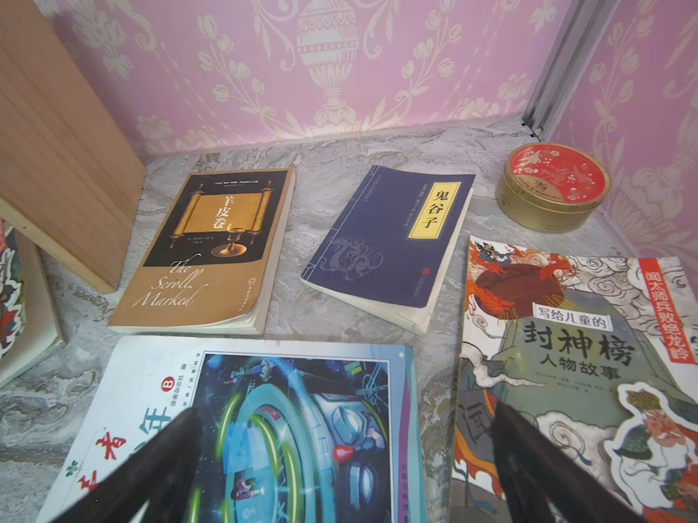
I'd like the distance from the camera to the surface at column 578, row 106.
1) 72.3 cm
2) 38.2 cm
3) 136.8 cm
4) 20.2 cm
2) 38.2 cm
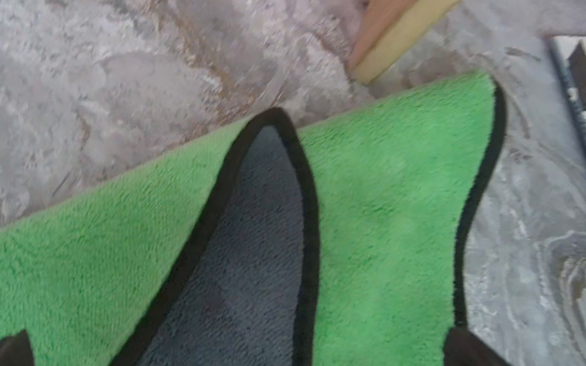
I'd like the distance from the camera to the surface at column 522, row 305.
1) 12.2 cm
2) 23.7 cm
2) 23.7 cm
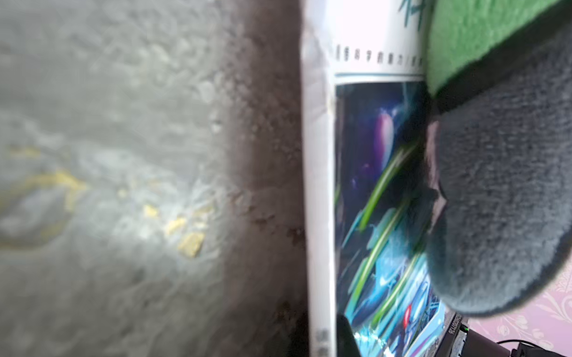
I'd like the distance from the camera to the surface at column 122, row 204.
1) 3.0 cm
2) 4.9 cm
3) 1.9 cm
2) 4.9 cm
